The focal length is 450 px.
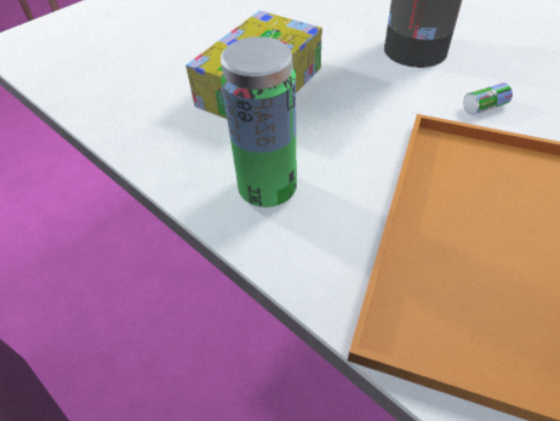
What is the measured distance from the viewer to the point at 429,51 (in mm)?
579

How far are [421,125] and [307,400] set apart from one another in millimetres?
725

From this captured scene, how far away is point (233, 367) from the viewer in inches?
41.63

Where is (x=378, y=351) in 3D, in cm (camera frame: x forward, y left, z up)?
(34.0, -7.6, -10.8)

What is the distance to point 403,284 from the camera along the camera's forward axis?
14.87 inches

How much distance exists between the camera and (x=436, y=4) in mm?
532

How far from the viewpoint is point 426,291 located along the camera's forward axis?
0.37 m

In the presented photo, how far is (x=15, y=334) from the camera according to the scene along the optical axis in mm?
1137

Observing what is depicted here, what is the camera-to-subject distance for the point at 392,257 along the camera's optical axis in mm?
396

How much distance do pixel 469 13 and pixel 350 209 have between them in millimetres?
453

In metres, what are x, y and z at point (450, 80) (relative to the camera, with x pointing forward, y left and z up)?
(0.575, -0.221, 0.168)

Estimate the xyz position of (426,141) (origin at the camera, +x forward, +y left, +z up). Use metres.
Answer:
(0.495, -0.163, 0.077)

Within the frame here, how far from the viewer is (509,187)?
44.6 centimetres

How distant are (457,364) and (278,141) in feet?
0.74

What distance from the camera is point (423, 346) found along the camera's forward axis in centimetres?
34.1
